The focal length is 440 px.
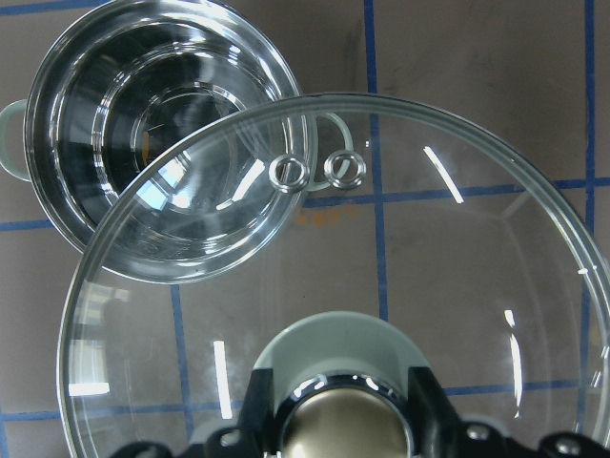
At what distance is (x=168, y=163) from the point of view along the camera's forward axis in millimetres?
202

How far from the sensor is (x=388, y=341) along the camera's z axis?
15.7 centimetres

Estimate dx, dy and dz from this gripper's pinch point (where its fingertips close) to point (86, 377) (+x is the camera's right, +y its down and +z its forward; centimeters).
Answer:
(-11.3, 0.9, 4.0)

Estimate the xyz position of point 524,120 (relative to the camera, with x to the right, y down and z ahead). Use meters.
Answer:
(0.237, -0.117, 0.487)

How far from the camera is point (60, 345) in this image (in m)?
0.191

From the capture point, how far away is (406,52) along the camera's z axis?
481mm

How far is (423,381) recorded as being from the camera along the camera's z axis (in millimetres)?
142

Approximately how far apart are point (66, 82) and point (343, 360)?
1.169 ft

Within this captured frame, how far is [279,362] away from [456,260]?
0.393 metres

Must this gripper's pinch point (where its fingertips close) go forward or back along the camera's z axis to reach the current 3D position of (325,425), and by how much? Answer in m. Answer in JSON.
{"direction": "back", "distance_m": 0.026}

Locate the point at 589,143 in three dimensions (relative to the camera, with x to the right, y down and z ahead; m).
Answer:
(0.311, -0.092, 0.489)

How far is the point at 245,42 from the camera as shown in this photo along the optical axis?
14.31 inches

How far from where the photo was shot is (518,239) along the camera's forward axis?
48.6cm

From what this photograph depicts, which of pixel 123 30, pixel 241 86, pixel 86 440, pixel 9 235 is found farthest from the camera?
pixel 9 235

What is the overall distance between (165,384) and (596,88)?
571mm

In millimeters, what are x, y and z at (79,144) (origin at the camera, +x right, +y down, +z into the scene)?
(-214, -75, 407)

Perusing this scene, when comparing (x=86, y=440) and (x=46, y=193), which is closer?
(x=86, y=440)

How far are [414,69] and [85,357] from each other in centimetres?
42.5

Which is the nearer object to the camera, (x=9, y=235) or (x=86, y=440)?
(x=86, y=440)

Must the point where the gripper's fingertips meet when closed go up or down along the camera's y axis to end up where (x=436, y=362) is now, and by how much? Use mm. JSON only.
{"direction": "down", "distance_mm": 102}

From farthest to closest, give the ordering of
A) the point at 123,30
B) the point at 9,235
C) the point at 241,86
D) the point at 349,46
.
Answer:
the point at 9,235 → the point at 349,46 → the point at 241,86 → the point at 123,30

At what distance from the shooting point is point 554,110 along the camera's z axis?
485mm

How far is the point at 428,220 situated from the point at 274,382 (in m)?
0.385

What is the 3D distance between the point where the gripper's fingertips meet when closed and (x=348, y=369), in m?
0.021

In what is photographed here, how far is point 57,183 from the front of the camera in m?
0.384

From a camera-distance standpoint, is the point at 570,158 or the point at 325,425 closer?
the point at 325,425

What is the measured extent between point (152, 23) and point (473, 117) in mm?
339
